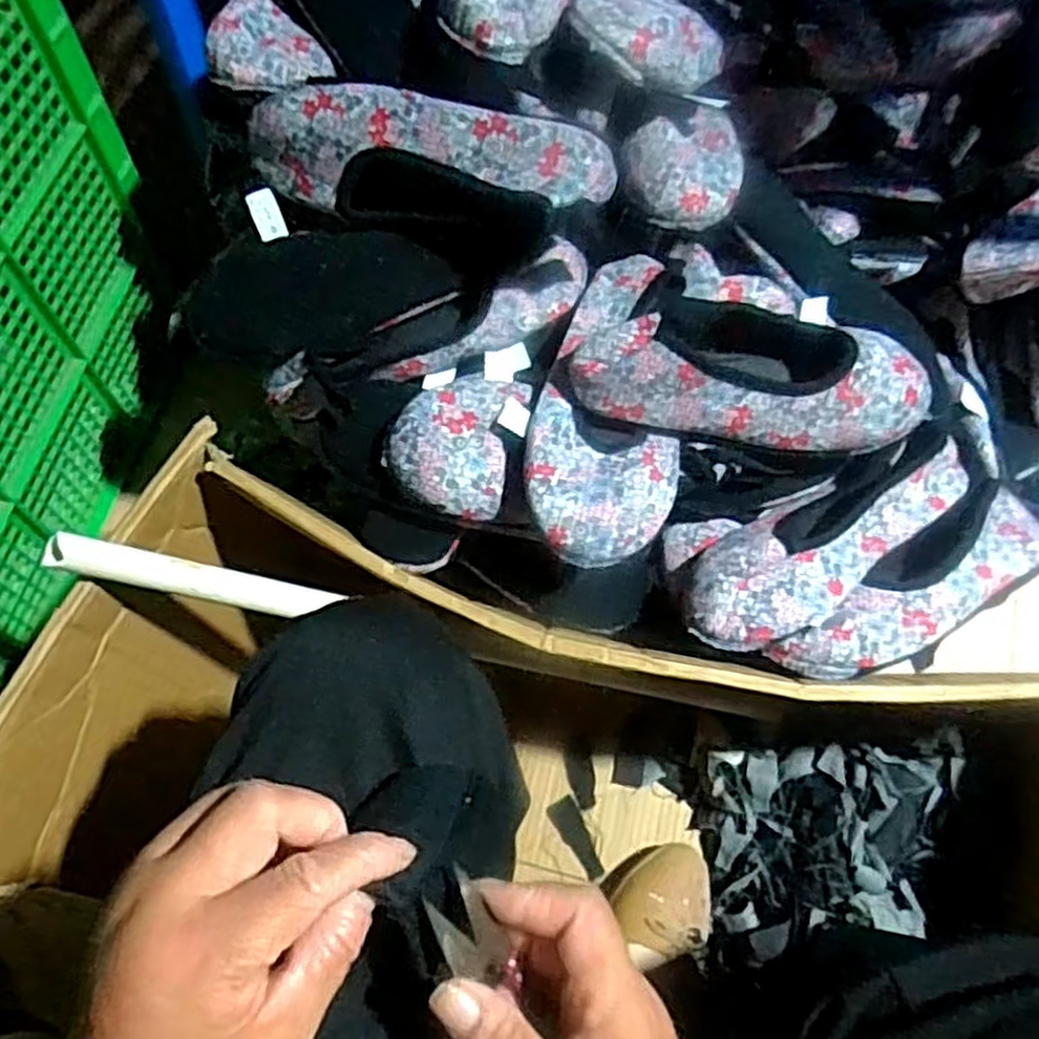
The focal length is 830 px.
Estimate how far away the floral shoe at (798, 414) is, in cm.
57.5
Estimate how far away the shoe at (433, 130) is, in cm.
59.0
